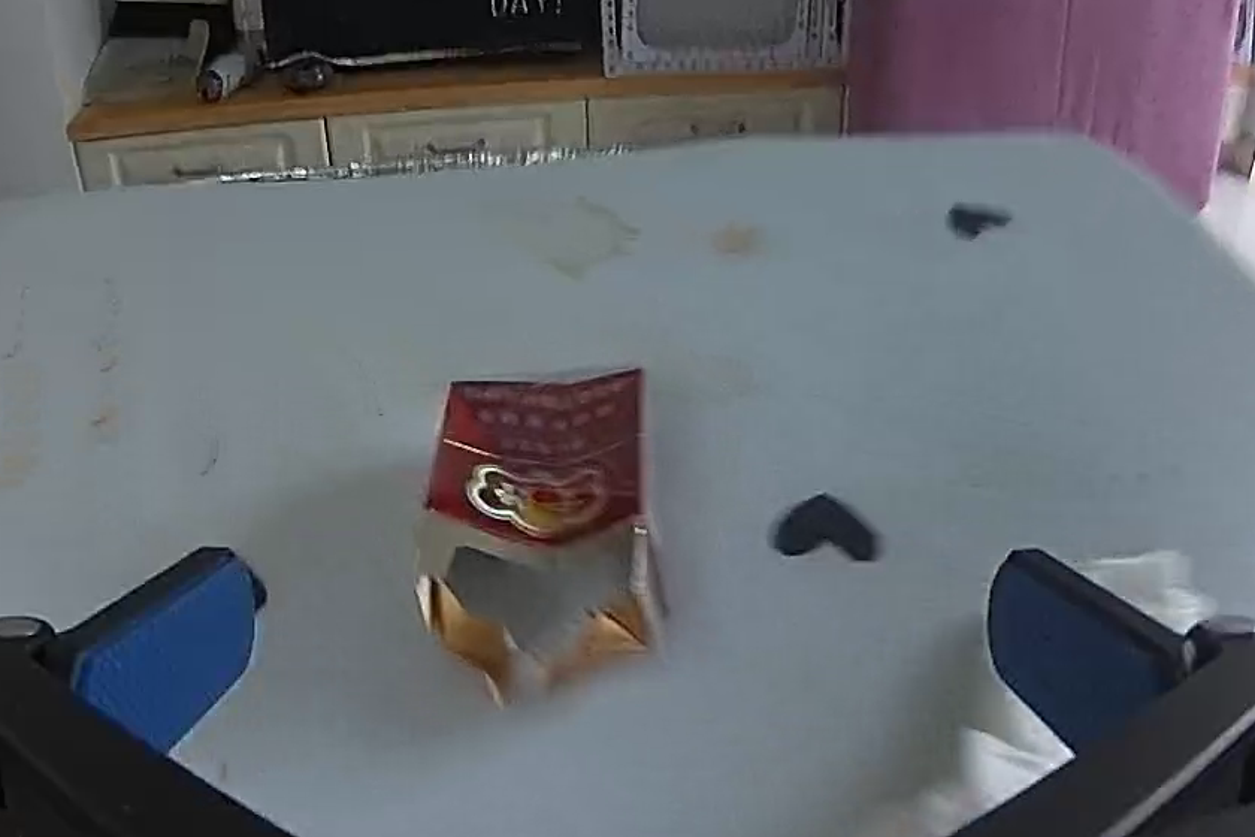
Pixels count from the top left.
Between the torn red-and-gold snack packet at (x=543, y=534) and the pale blue counter at (x=1148, y=407), the object deeper in the scene is the pale blue counter.
Side to side, the width of the torn red-and-gold snack packet at (x=543, y=534) is about 51 millimeters.
